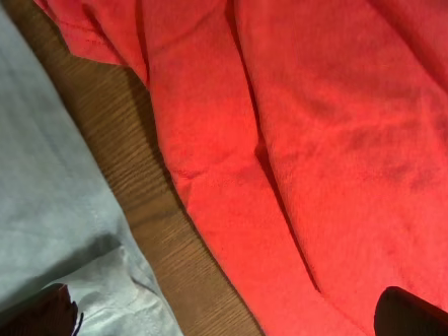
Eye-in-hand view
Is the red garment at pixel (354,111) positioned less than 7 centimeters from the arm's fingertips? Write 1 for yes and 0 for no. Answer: 0
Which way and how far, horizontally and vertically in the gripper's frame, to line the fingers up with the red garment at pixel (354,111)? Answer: 7.8 centimeters right, 2.7 centimeters up
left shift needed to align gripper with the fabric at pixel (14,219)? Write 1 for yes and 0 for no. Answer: 1
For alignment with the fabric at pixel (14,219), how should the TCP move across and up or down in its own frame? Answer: 12.0 centimeters left, 2.6 centimeters down
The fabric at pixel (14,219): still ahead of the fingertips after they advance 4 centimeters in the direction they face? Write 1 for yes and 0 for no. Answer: 1
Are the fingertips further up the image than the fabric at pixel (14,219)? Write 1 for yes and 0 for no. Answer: 0
